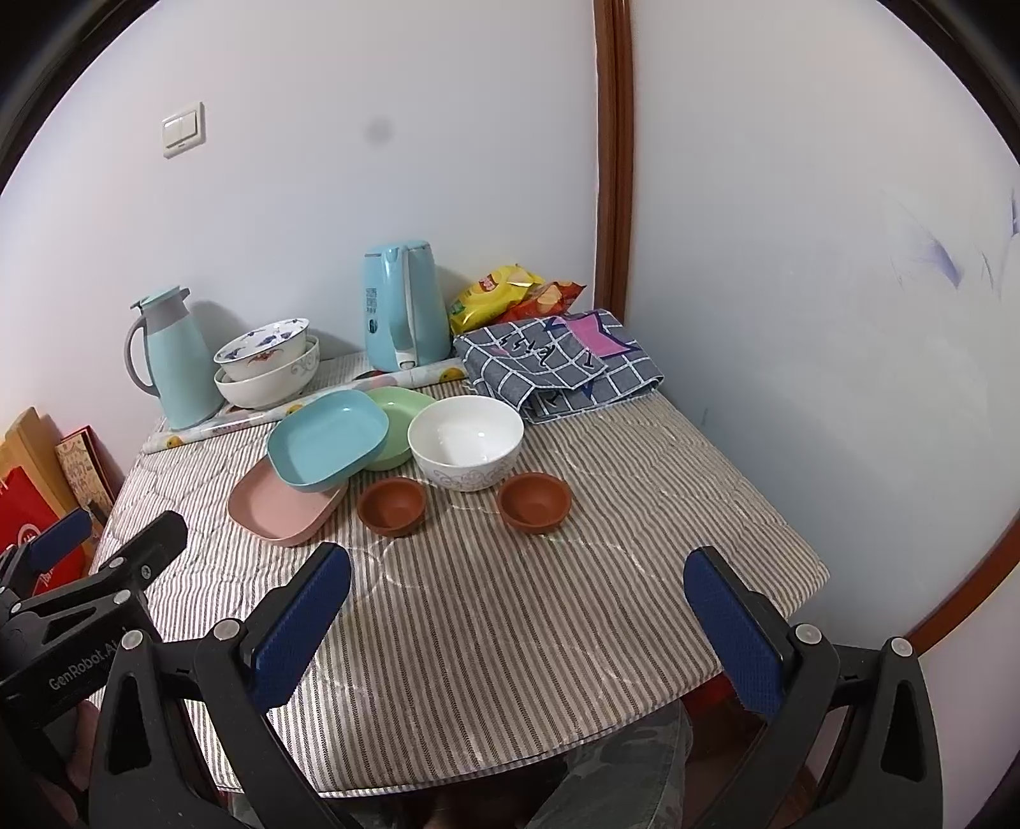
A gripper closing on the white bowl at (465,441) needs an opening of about 11.7 cm.
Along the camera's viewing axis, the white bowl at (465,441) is 45.0 cm out.
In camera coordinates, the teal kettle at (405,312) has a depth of 50.0 cm.
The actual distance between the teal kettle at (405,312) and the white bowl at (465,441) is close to 20.3 cm.
